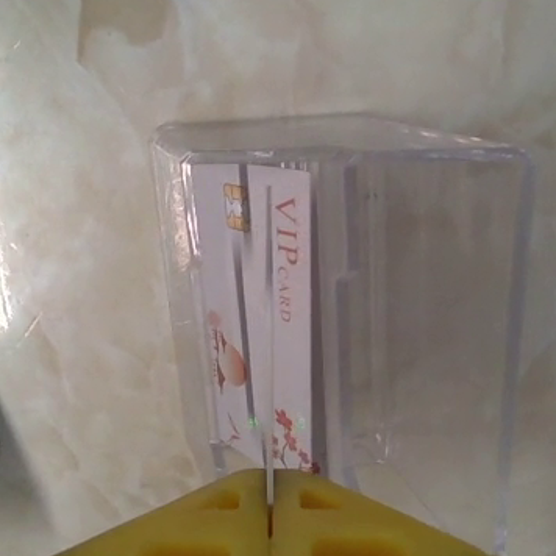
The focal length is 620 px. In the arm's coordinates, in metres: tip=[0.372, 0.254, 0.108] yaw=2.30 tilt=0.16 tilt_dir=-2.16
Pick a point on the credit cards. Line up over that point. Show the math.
Credit cards: at (277, 280)
Spot straight below the gripper: (279, 348)
Offset right in the picture ≈ -0.001 m
Offset up in the picture ≈ 0.017 m
Picture right, in the arm's axes = (cos(yaw), sin(yaw)) = (cos(2.30), sin(2.30)) = (-0.666, 0.746)
Picture up, in the arm's axes = (-sin(yaw), cos(yaw)) = (-0.746, -0.666)
Move = offset right × picture right + offset up × picture up = -0.001 × (-0.666, 0.746) + 0.017 × (-0.746, -0.666) = (-0.012, -0.012) m
Goal = tip + move = (0.372, 0.254) + (-0.012, -0.012) = (0.360, 0.242) m
Distance to move = √((-0.012)² + (-0.012)²) = 0.017 m
Lined up already (within 0.02 m)? 0.017 < 0.02, so yes
